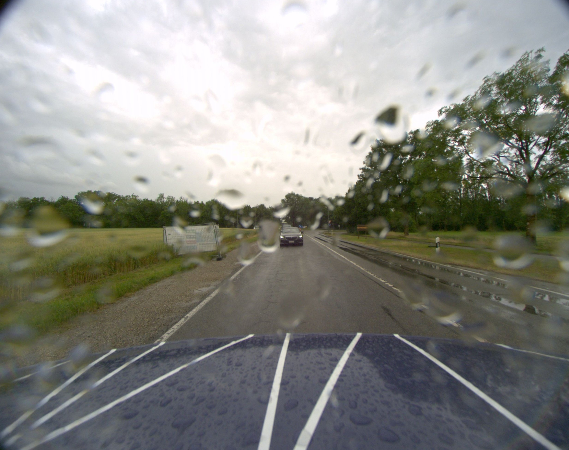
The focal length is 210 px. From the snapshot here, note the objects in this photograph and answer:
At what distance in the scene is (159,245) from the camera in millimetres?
11970

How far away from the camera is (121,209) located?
81290 mm

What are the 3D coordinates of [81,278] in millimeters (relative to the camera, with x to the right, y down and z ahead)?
(-6749, 1795, 7131)

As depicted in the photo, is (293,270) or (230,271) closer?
(293,270)

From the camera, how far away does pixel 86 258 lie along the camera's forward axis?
7873mm

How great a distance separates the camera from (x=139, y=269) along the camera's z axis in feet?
31.5

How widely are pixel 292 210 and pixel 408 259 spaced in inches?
2138

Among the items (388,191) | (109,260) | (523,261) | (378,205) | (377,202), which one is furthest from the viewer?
(378,205)

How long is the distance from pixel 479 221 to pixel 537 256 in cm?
8637

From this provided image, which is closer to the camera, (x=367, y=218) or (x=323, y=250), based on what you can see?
(x=323, y=250)

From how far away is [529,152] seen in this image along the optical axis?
45.1 feet

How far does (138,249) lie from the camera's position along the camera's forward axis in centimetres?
1047

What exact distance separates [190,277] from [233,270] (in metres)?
1.59

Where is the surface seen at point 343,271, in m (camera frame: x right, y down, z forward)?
(2.13, 1.68, 7.48)

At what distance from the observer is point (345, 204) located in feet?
133

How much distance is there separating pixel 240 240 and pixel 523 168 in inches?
1041

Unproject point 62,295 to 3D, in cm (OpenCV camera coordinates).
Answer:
(-651, 206, 629)

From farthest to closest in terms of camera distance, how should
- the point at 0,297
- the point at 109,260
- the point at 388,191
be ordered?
the point at 388,191, the point at 109,260, the point at 0,297

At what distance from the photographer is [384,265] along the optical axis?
8711 millimetres

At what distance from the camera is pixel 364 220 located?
37.2m

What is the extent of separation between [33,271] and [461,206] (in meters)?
102

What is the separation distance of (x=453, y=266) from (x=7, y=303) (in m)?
14.3
